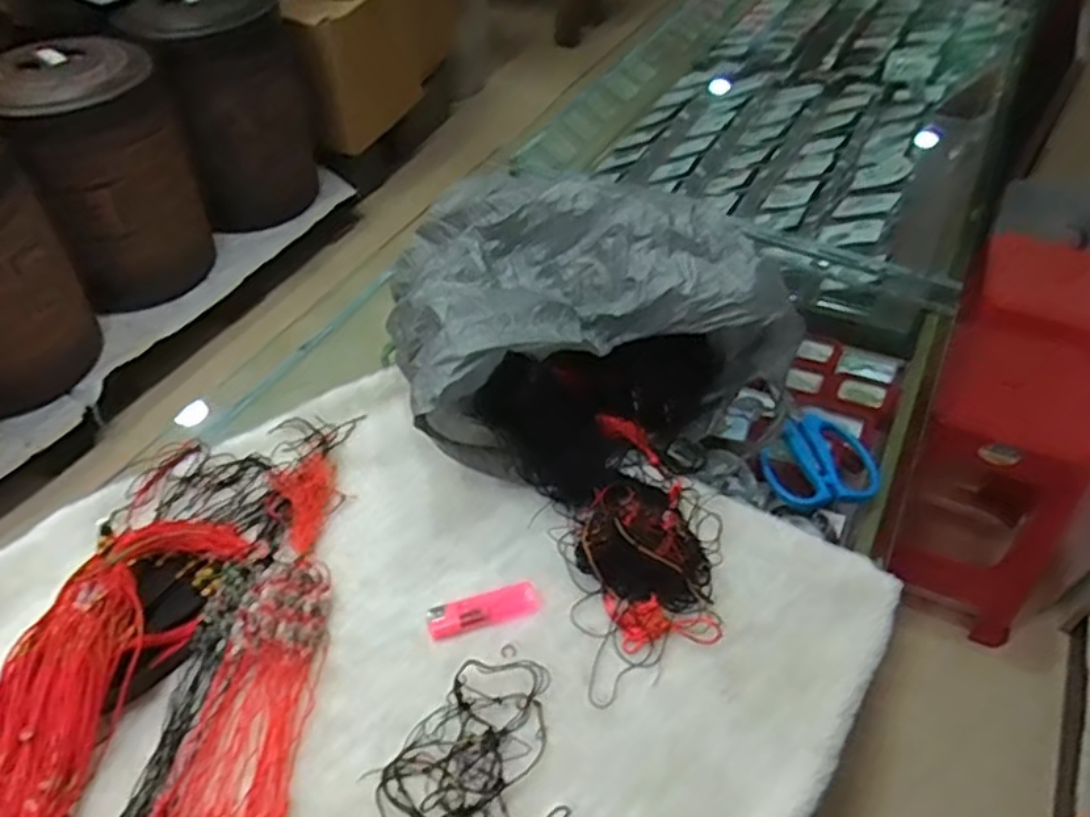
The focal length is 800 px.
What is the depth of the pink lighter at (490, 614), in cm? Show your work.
Edges: (427, 626), (538, 595)
Physical span ≈ 8.4 cm
Span in the image = √((538 - 427)² + (626 - 595)²) = 115 px
Distance from the camera = focal length · physical span / span in the image = 800 · 8.4 / 115 = 58.4 cm
